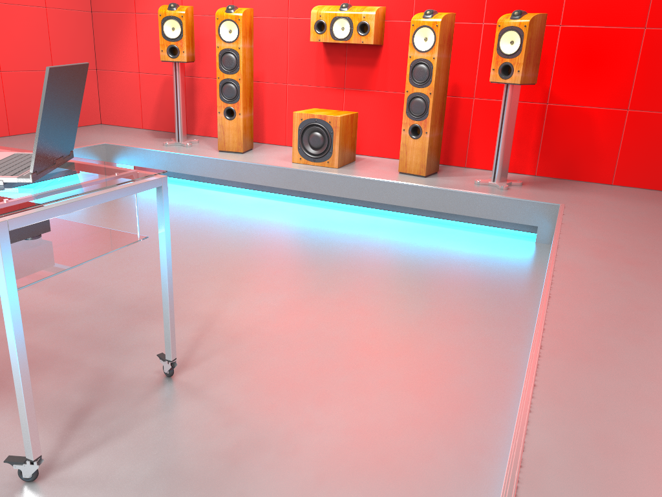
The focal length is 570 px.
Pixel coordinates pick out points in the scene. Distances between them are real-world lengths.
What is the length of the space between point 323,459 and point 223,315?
94 cm

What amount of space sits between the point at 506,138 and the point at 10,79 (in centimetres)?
384

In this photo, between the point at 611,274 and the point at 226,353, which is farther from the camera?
the point at 611,274

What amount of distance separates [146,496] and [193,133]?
4.16m

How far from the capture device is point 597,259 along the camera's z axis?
2.44 metres

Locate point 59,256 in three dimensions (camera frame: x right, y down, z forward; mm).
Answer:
(-736, 22, 1556)

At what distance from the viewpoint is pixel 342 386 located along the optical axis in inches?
74.3

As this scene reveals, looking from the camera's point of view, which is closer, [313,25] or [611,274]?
[611,274]

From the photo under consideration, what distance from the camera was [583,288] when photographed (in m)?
2.12

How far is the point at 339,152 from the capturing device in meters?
3.98

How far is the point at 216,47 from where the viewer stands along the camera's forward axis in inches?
164

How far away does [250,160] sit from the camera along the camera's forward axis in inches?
163

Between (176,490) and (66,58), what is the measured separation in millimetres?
4680

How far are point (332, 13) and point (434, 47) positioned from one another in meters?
0.92

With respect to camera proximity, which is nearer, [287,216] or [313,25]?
[287,216]

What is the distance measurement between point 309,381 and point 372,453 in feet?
1.29

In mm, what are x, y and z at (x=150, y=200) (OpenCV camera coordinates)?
(-1234, -326, 3931)

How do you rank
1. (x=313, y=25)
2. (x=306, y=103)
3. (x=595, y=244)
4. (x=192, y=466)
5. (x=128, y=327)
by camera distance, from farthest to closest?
1. (x=306, y=103)
2. (x=313, y=25)
3. (x=595, y=244)
4. (x=128, y=327)
5. (x=192, y=466)

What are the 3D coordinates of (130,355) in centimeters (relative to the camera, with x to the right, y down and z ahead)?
(-70, 37, 201)

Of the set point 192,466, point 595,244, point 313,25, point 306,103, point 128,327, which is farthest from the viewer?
point 306,103

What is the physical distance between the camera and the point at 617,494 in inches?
44.2

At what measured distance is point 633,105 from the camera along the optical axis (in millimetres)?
3725

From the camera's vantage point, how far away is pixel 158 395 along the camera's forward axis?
179 cm
